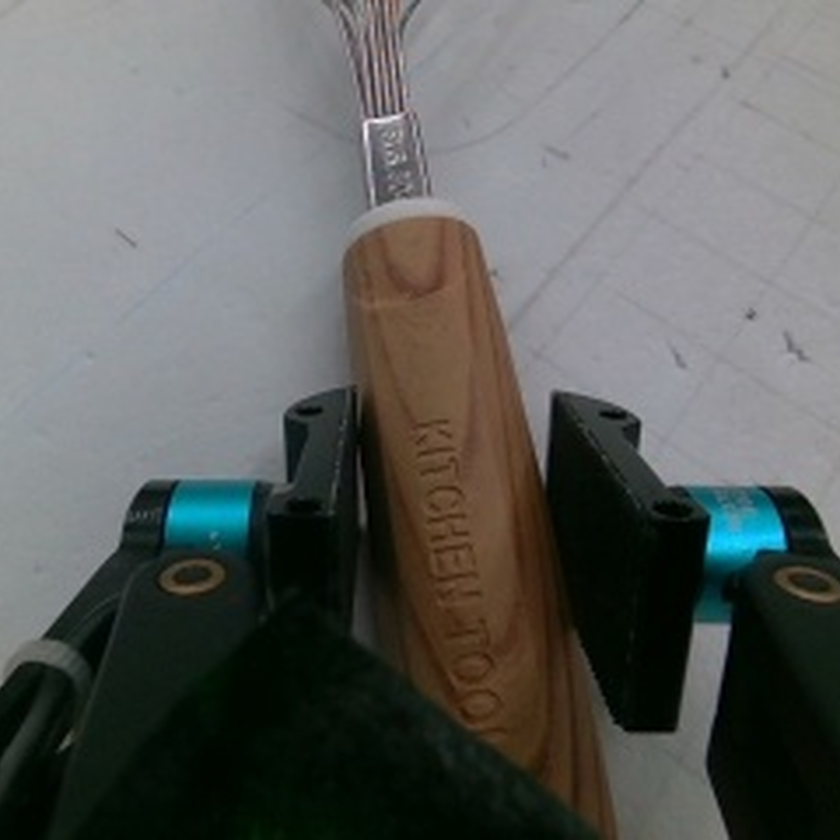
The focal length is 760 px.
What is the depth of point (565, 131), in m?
0.150
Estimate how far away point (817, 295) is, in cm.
13.5
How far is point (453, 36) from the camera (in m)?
0.162
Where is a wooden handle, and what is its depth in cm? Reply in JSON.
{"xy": [435, 351], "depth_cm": 8.8}
